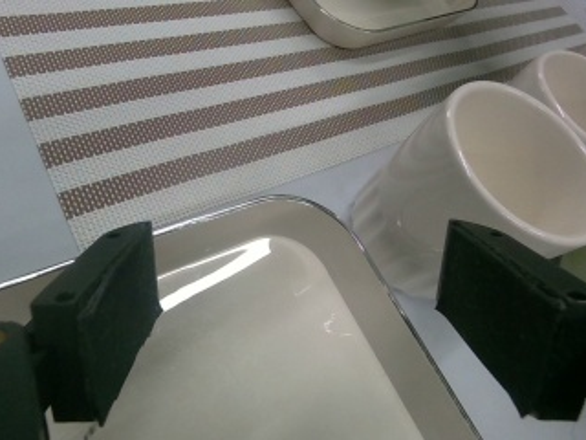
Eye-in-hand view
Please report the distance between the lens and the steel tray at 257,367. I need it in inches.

Depth: 5.5in.

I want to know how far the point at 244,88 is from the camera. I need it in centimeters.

It's about 19.6cm away.

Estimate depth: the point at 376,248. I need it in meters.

Roughly 0.163m.

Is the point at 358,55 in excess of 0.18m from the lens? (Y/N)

Y

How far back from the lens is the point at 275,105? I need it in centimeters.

It's about 19.9cm away.

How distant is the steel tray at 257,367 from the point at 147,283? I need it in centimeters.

Roughly 6.8cm.

